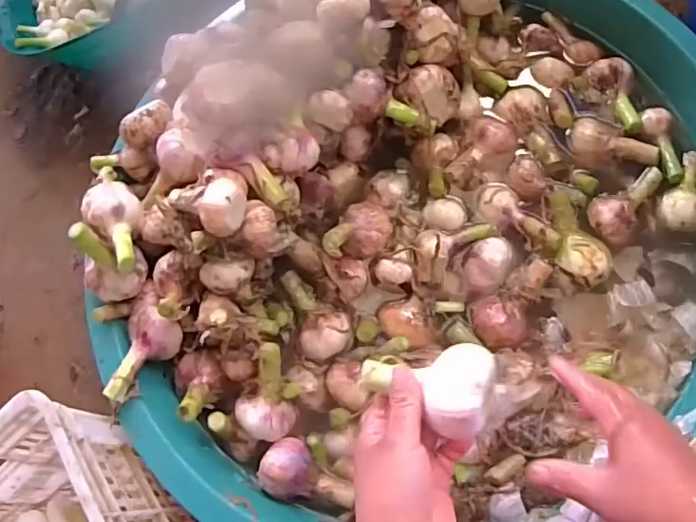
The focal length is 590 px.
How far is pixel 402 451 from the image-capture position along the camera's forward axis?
0.335 metres

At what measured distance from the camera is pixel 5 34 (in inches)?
37.03

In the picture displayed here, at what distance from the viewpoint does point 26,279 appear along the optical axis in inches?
35.84

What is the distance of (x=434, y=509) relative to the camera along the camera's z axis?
333 mm

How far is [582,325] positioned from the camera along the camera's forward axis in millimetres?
545

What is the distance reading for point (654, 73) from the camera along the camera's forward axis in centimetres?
59.3

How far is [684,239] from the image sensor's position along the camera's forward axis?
555 millimetres

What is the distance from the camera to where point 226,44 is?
56.5 cm

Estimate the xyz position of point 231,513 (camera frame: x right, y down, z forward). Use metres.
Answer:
(-0.112, 0.228, 0.492)

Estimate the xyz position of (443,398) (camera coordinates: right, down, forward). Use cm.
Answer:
(5.5, 8.2, 33.8)

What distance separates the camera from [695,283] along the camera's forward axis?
0.536 meters

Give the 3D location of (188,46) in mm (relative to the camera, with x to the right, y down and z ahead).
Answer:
(-177, -225, 583)
